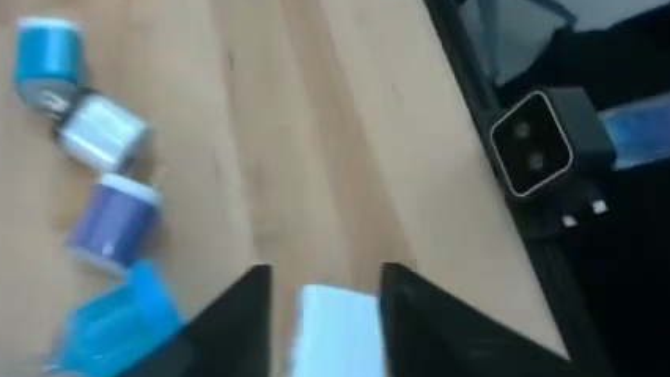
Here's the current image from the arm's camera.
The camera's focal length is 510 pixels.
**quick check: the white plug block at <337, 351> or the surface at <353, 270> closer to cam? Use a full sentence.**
Between the white plug block at <337, 351> and the surface at <353, 270>, the lens is nearest to the white plug block at <337, 351>.

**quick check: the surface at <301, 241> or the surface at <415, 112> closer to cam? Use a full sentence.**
Between the surface at <301, 241> and the surface at <415, 112>, the lens is nearest to the surface at <301, 241>.

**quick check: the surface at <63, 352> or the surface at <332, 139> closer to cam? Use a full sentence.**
Between the surface at <63, 352> and the surface at <332, 139>, the lens is nearest to the surface at <63, 352>.

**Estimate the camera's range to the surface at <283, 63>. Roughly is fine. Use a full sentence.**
Looking through the camera, the surface at <283, 63> is about 29 cm away.

